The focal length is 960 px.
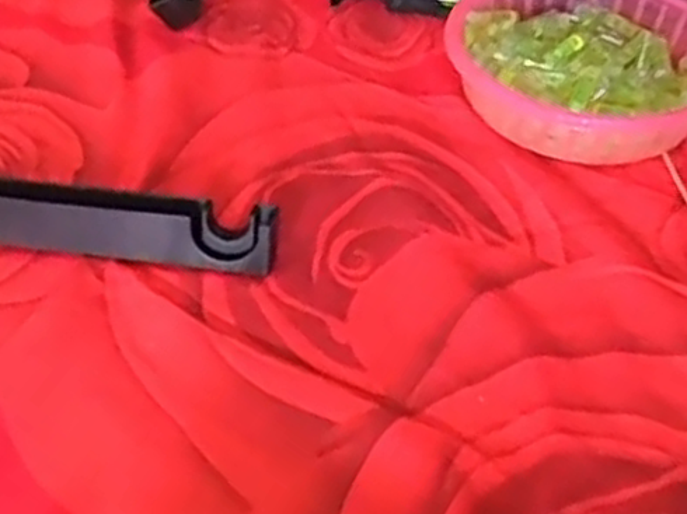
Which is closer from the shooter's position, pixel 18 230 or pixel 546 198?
pixel 18 230

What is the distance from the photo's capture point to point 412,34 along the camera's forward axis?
663 mm

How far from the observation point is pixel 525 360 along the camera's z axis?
0.467 m

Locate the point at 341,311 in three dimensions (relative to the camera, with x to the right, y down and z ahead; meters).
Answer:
(-0.002, 0.026, 0.489)

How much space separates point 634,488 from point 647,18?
34.5 cm

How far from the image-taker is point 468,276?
501mm

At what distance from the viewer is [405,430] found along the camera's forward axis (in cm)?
43.1

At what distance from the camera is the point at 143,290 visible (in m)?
0.484

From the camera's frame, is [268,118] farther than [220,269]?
Yes

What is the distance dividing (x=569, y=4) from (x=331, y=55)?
16.7 centimetres

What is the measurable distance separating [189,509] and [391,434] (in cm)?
9.0

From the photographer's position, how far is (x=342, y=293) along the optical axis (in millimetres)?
496

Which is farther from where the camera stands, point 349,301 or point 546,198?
point 546,198

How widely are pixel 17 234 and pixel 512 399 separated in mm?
262

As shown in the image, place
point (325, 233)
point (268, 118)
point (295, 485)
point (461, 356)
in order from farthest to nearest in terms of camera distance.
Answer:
point (268, 118) > point (325, 233) > point (461, 356) > point (295, 485)

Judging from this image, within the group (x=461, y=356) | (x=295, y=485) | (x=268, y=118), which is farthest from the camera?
(x=268, y=118)

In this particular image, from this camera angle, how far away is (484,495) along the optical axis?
1.369 feet

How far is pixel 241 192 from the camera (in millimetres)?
537

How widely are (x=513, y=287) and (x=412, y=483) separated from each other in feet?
0.416

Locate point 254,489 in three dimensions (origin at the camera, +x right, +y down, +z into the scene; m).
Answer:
(-0.038, 0.096, 0.419)

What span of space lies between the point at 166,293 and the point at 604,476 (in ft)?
0.720

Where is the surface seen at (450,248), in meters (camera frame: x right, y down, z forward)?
(0.056, -0.005, 0.516)

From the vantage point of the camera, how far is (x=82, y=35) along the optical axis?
0.643 metres
